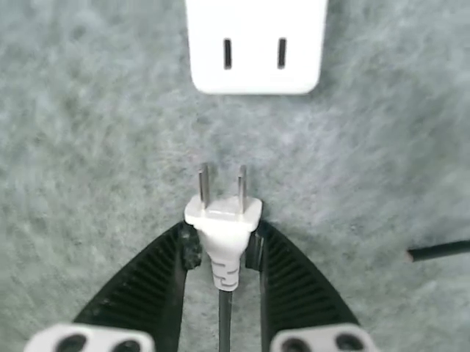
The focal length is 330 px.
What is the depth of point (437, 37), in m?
0.08
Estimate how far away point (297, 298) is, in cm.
8.9
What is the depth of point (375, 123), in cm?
9.4
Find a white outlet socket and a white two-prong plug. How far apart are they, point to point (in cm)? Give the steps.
White outlet socket: at (255, 45), depth ≈ 7.4 cm
White two-prong plug: at (222, 215), depth ≈ 10.6 cm
Difference in the image plane ≈ 4.3 cm
Depth difference = 10.6 - 7.4 = 3.2 cm
Total distance = √(difference in the image plane² + depth difference²) = √(4.3² + 3.2²) = 5.4 cm
